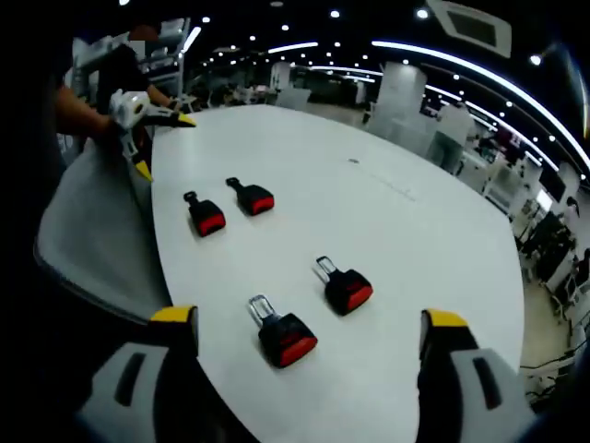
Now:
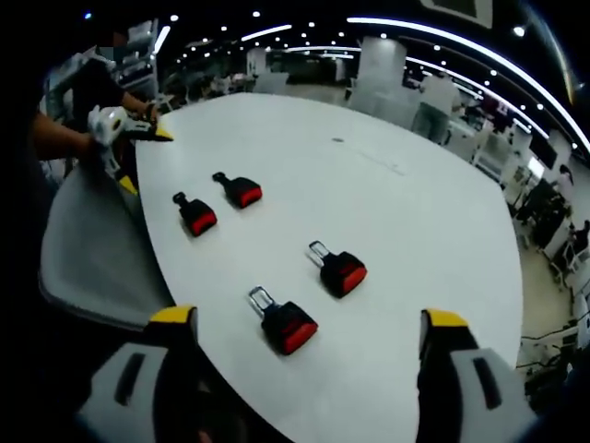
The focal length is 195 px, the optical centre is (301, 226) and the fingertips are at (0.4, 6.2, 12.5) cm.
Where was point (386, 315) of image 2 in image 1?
[388, 335]
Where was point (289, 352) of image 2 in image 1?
[285, 365]
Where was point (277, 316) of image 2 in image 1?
[277, 327]
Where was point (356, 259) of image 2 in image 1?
[363, 278]
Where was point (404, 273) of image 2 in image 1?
[409, 295]
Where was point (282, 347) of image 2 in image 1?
[278, 359]
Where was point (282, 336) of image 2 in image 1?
[279, 348]
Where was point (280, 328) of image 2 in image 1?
[278, 339]
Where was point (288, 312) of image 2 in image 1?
[288, 324]
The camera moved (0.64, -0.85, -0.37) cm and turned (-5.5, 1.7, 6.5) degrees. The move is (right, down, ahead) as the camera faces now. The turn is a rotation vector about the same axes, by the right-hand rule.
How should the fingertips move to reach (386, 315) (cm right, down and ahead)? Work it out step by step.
In image 1: (388, 335)
Lens distortion: too large to triangulate
Depth ≈ 21.8 cm
Right of the camera ≈ 11.1 cm
Down from the camera ≈ 11.6 cm
From the fingertips = (right, down, depth) - fingertips = (11.1, 11.6, 21.8) - (0.4, 6.2, 12.5) = (10.7, 5.4, 9.3) cm
Would closing now pinch that exact spot? no
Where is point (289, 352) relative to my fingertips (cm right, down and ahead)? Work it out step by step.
In image 1: (285, 365)
Lens distortion: too large to triangulate
Depth ≈ 17.4 cm
Right of the camera ≈ -1.3 cm
Down from the camera ≈ 13.2 cm
From the fingertips = (right, down, depth) - fingertips = (-1.3, 13.2, 17.4) - (0.4, 6.2, 12.5) = (-1.7, 7.0, 4.9) cm
Would closing now pinch that exact spot? no
